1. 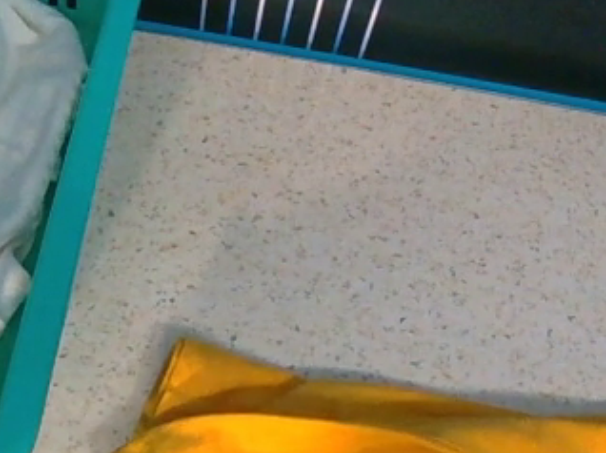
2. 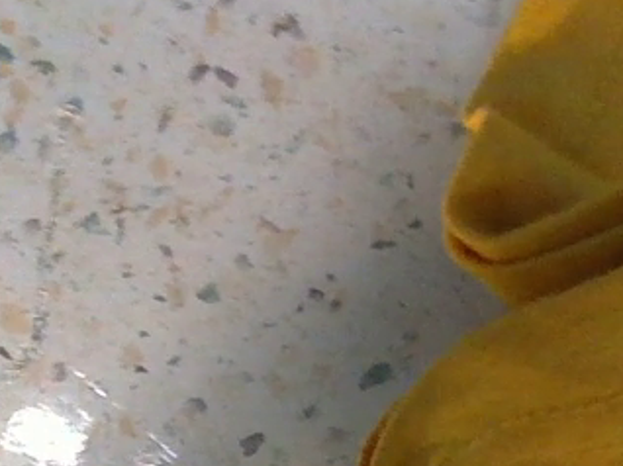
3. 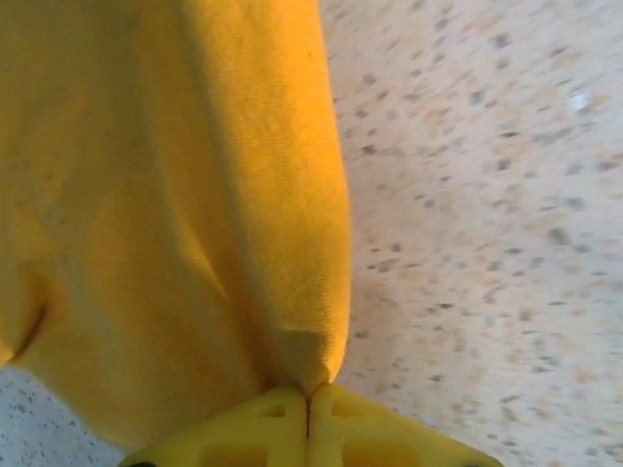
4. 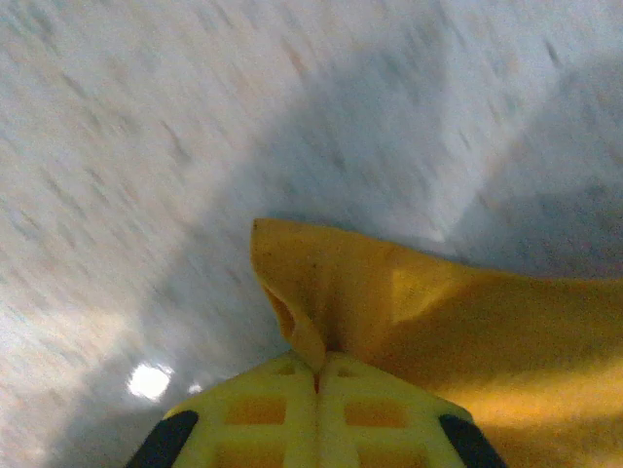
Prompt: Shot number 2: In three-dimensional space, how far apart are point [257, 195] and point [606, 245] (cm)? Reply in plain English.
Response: approx 4.1 cm

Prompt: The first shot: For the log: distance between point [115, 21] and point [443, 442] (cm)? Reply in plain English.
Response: About 23.7 cm apart.

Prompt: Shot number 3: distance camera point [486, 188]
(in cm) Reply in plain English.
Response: Depth: 11.4 cm.

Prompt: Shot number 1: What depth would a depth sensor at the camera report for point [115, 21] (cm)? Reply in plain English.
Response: Roughly 33.1 cm.

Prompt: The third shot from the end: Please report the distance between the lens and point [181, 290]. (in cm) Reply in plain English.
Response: Roughly 9.7 cm from the viewpoint.

